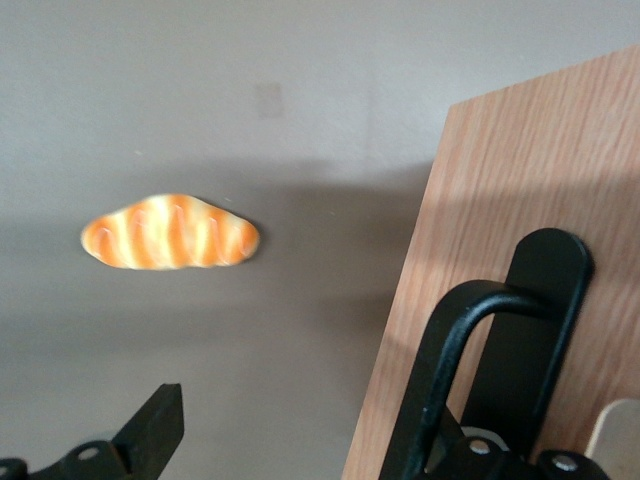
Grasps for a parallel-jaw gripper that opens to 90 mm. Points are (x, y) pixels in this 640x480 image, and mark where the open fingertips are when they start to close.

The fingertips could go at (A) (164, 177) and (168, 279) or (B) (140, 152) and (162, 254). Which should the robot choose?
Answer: A

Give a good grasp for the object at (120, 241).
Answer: [[173, 180], [180, 276]]

